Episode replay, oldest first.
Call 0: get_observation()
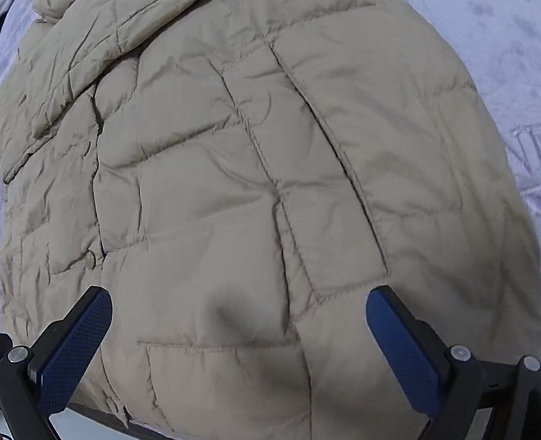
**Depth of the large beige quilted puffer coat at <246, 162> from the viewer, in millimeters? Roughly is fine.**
~158 millimetres

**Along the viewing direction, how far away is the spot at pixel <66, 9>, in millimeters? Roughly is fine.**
~254 millimetres

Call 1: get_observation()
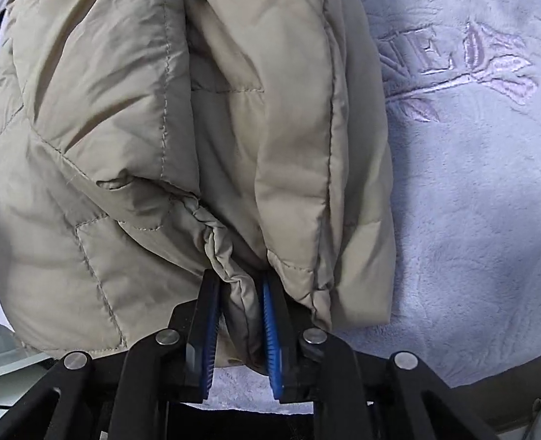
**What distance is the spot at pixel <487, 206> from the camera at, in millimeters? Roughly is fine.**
~137 millimetres

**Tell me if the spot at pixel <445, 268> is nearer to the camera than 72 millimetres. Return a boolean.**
false

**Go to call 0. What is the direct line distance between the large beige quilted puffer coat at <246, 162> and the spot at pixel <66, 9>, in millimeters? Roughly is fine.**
~358 millimetres

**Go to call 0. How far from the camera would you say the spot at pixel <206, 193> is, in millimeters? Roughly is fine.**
~165 millimetres

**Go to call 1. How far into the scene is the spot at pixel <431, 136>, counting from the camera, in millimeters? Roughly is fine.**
~151 millimetres

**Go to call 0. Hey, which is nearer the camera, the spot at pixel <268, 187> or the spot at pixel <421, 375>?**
the spot at pixel <421, 375>

